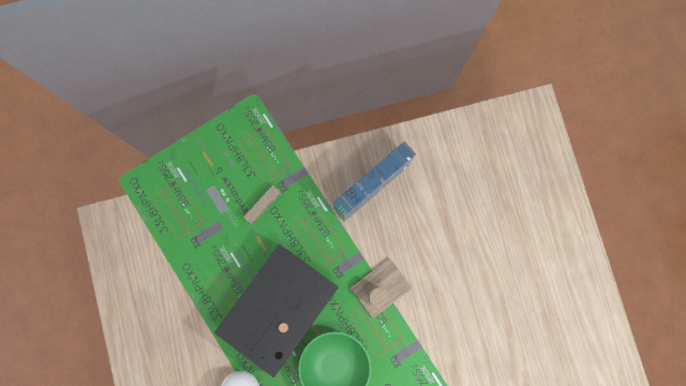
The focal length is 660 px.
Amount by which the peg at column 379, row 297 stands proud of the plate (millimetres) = 53
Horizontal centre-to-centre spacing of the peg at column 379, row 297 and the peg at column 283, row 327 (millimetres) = 168
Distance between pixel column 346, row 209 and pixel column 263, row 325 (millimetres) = 241
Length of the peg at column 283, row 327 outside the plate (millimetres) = 12
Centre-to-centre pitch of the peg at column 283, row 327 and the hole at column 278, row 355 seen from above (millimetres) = 47
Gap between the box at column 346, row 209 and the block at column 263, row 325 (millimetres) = 101
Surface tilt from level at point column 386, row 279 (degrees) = 1
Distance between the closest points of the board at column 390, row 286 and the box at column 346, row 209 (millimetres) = 102
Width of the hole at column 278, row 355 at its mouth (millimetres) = 13
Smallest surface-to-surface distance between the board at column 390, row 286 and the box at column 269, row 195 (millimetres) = 208
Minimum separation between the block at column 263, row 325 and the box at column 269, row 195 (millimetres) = 67
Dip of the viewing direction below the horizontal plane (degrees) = 82
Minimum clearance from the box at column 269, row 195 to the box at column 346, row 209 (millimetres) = 101
